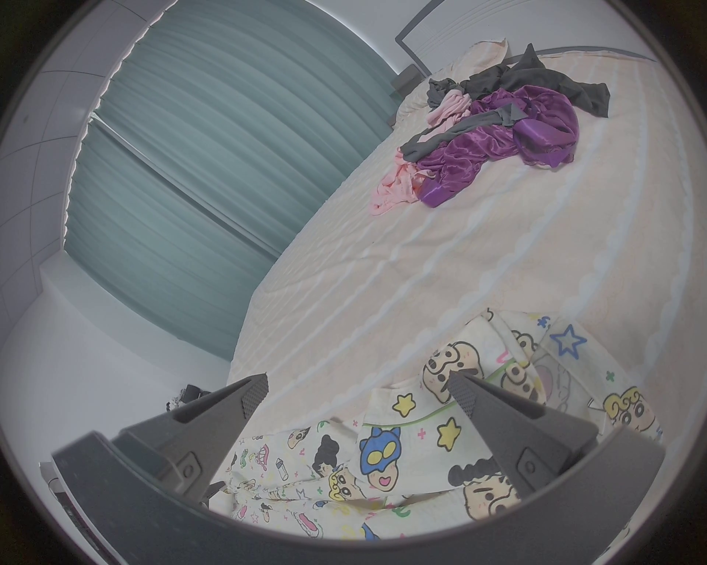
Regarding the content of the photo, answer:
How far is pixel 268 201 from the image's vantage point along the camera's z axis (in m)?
1.320

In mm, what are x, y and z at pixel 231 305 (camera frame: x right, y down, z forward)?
(-1225, 223, 1718)

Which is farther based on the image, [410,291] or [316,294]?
[316,294]

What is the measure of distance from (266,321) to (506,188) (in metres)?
0.757

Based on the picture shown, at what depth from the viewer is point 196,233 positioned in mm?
1289

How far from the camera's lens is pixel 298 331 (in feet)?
1.386

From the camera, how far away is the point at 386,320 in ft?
0.810

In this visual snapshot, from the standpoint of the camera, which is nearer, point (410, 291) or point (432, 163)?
point (410, 291)

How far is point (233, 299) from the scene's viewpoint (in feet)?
5.573

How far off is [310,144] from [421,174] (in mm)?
1257

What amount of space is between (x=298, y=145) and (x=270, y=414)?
1533 mm

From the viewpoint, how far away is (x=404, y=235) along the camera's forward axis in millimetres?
313

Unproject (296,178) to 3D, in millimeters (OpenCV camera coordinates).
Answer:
(-423, -781, 1289)

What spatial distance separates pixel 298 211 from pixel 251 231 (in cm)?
41.1

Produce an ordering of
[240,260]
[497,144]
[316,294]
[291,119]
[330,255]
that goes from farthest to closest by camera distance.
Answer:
[240,260], [291,119], [330,255], [316,294], [497,144]

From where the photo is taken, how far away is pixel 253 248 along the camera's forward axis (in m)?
1.499

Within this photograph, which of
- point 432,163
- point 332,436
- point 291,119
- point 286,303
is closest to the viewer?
point 332,436

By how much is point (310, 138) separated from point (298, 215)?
592mm

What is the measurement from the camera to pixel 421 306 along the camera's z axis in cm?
21.6

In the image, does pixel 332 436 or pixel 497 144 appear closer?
pixel 332 436

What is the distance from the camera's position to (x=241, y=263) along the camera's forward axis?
1537 mm

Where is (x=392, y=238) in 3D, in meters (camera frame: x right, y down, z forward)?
(0.072, -0.081, 0.337)

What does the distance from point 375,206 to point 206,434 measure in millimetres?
491
